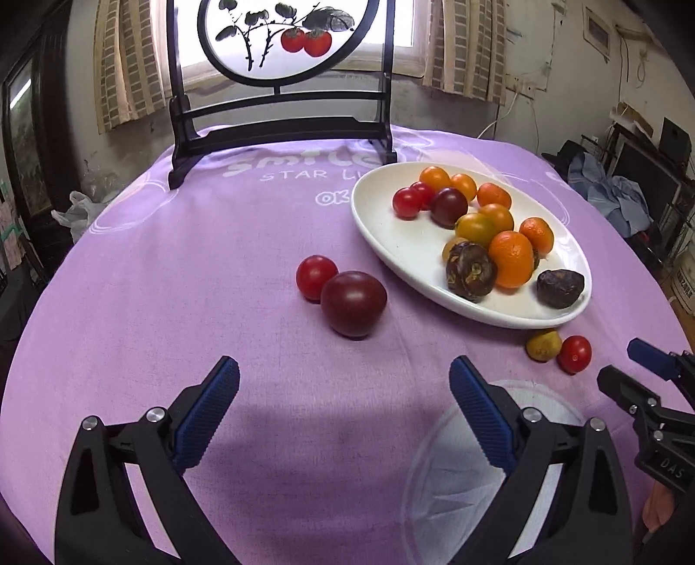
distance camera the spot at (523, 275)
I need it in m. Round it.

0.17

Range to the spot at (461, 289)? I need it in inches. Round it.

7

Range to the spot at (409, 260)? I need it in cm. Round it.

21

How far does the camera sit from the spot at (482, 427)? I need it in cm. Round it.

8

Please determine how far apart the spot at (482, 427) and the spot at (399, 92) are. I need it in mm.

1111

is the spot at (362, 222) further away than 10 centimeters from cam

Yes

